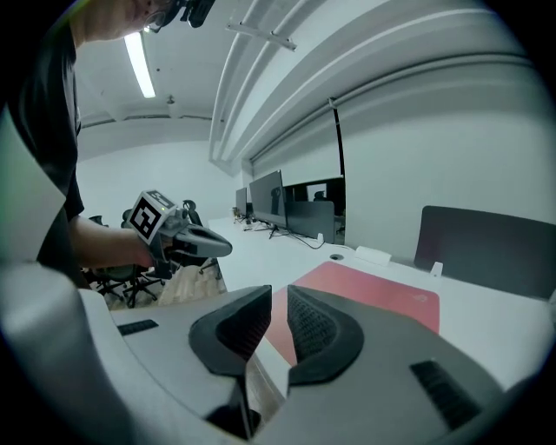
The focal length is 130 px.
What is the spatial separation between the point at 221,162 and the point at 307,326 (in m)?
3.289

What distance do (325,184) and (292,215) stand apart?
385 millimetres

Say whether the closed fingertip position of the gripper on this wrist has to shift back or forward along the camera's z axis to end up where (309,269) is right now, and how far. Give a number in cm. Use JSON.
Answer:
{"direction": "forward", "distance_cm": 40.5}

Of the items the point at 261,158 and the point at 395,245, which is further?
the point at 261,158

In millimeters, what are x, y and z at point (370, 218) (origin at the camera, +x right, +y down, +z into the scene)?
(578, -16, 743)

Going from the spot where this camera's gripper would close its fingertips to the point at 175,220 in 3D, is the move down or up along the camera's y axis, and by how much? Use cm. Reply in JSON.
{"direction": "up", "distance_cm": 5.5}

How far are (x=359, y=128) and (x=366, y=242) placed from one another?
761 mm

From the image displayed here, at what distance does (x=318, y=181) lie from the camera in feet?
3.562

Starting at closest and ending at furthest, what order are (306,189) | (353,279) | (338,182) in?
(353,279) < (338,182) < (306,189)

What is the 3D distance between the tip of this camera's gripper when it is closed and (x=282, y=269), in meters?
0.451

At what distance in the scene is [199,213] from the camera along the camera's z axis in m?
2.488

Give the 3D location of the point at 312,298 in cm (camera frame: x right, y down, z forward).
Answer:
(2.3, 5.5, 8.3)

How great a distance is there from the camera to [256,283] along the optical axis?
445 mm

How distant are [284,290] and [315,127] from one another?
123.4 centimetres

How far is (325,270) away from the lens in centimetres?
48.7

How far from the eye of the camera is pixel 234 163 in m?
2.569

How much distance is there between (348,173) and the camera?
821mm

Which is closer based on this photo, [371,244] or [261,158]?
[371,244]

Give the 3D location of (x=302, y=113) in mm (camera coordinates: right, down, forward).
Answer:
(199, -960, 964)

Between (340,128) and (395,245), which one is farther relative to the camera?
(340,128)

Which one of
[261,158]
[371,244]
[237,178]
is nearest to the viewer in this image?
[371,244]

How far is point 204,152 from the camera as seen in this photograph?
249.3 centimetres

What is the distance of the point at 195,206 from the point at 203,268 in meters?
1.029

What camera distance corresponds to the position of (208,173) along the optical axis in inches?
100.72

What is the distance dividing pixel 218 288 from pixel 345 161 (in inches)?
74.66

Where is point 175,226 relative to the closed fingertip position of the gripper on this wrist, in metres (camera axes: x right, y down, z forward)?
(-0.186, -0.043, 0.098)

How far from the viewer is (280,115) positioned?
3.361 feet
